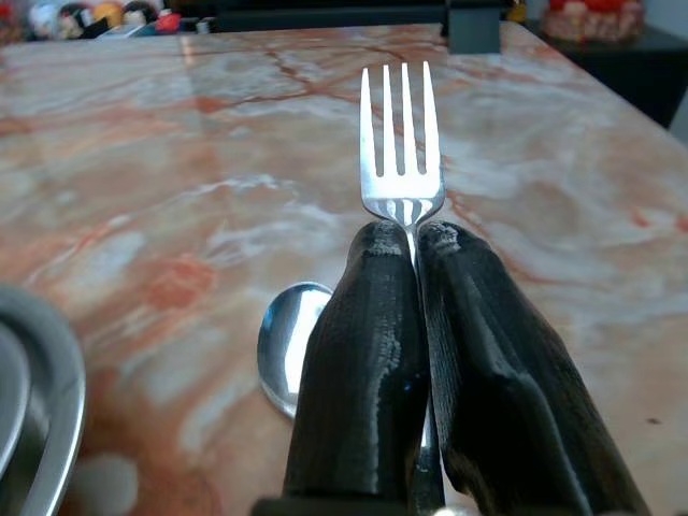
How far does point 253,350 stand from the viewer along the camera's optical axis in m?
0.20

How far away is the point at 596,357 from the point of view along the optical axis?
0.18 m

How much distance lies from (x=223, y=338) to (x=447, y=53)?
51.9 cm

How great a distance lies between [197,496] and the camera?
0.483ft

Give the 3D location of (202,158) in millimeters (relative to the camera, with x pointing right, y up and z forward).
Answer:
(-114, 79, 354)

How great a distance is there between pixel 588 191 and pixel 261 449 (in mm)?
254

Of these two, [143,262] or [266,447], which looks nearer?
[266,447]

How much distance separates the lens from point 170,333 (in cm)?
20.6

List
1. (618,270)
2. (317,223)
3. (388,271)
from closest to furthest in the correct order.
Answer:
(388,271), (618,270), (317,223)

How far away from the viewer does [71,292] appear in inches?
9.12

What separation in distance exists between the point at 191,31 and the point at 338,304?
1525 mm

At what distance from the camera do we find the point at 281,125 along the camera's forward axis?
40.1 centimetres

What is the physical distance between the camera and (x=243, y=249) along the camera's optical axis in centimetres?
25.4

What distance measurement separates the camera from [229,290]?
0.23m

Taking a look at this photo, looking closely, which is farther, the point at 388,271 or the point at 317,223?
the point at 317,223

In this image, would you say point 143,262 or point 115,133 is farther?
point 115,133

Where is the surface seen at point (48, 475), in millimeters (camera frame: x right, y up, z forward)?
(-75, -56, 112)

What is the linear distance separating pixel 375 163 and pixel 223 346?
0.11 m

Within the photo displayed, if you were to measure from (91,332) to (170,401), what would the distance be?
64mm

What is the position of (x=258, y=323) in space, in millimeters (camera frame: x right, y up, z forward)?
(-40, -32, 208)

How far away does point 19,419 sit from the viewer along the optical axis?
0.12 m

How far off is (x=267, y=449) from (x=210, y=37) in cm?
76.4

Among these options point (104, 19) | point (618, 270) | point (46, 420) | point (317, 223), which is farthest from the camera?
point (104, 19)
